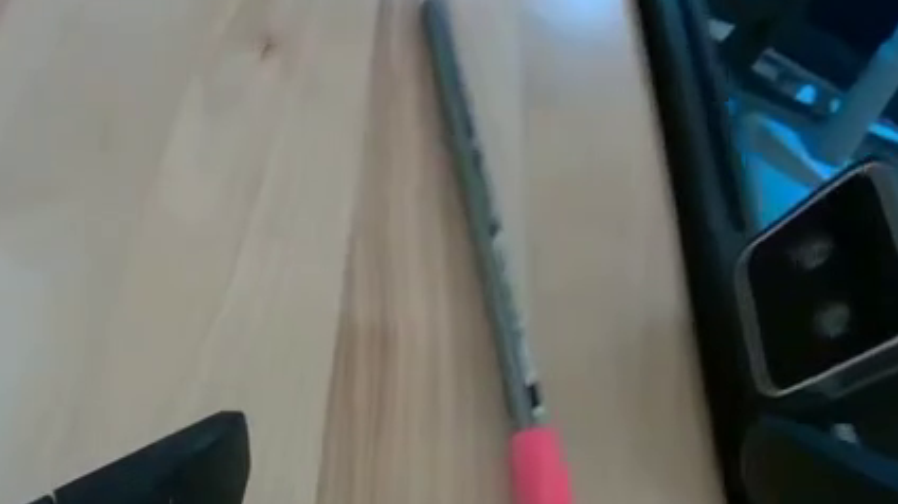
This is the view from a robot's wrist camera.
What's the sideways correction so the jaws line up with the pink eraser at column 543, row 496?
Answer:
1.3 centimeters right.
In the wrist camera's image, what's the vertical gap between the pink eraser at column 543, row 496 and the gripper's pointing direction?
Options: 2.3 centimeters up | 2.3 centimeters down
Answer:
2.3 centimeters down
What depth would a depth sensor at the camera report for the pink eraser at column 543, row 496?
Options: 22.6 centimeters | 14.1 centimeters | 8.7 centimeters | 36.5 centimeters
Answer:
14.1 centimeters
